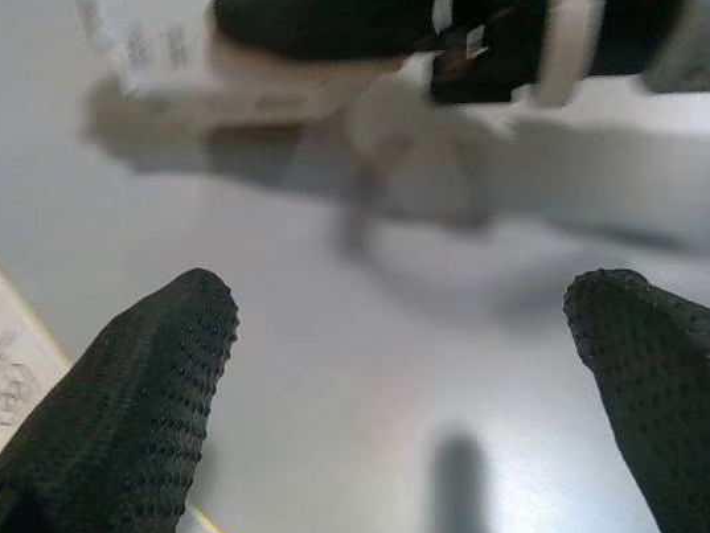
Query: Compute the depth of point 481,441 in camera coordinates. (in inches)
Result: Roughly 6.2 inches.
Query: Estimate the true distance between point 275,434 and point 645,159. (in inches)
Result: Roughly 6.9 inches.
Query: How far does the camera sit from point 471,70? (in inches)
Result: Roughly 5.7 inches.
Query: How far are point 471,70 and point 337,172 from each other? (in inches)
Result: Roughly 3.2 inches.
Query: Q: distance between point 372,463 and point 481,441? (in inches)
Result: Roughly 1.3 inches.
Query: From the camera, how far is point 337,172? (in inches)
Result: Roughly 8.4 inches.
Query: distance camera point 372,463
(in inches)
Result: Roughly 6.1 inches.
